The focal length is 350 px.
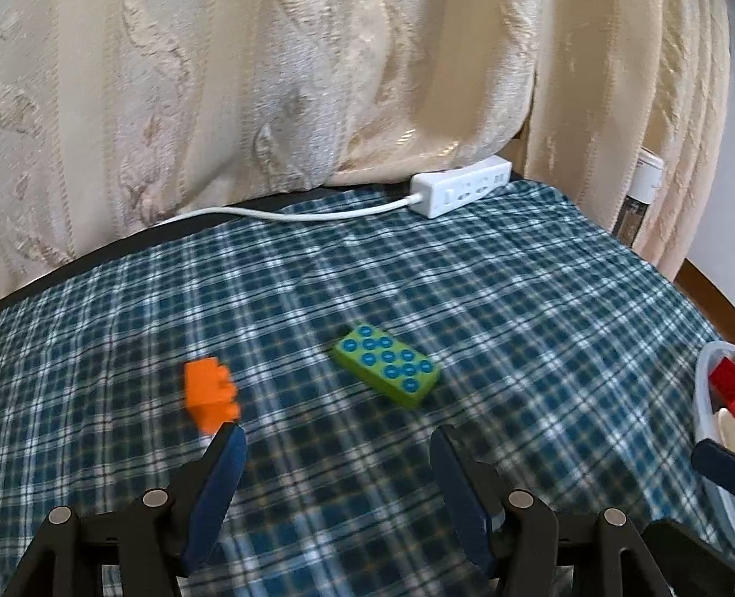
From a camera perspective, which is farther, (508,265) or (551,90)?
(551,90)

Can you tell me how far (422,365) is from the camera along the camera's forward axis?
0.669 feet

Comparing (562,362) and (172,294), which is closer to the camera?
(562,362)

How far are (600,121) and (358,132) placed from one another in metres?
0.404

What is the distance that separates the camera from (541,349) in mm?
234

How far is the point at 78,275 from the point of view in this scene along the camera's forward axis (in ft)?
0.967

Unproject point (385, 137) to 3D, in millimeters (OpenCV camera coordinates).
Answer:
(25, -197, 396)

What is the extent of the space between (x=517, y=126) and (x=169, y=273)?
0.413m

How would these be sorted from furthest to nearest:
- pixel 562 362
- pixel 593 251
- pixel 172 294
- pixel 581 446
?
pixel 593 251
pixel 172 294
pixel 562 362
pixel 581 446

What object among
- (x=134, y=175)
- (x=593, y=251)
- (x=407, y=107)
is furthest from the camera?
(x=407, y=107)

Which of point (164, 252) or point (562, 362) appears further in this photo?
point (164, 252)

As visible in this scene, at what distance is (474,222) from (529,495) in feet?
1.123

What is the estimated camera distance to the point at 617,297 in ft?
0.947

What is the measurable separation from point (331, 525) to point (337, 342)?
122 mm

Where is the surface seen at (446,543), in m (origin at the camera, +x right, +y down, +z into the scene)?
(0.042, 0.117, 0.136)

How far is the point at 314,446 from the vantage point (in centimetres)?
17.5

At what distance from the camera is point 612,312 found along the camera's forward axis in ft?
0.887

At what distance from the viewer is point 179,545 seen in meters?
0.053

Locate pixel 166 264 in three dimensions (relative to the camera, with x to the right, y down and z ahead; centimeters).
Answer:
(-19.9, -3.9, 30.7)

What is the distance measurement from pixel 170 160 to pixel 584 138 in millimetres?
605

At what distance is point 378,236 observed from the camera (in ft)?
1.122

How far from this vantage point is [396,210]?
1.259 feet

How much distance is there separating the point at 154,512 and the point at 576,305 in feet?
1.067
